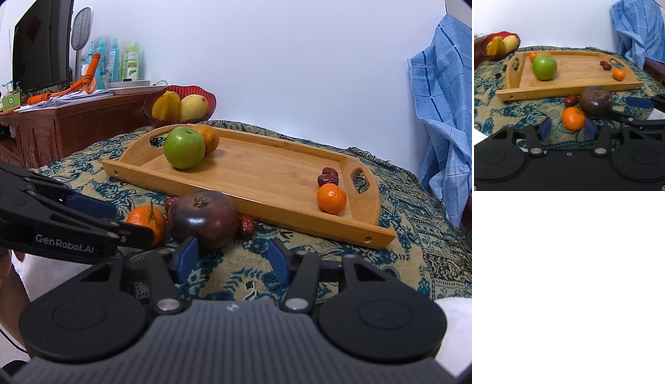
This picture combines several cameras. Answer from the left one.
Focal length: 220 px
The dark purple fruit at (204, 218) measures 6.5 centimeters across.
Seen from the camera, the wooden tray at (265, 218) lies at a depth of 22.8 centimeters.
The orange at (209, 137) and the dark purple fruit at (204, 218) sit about 19.0 centimeters from each other.
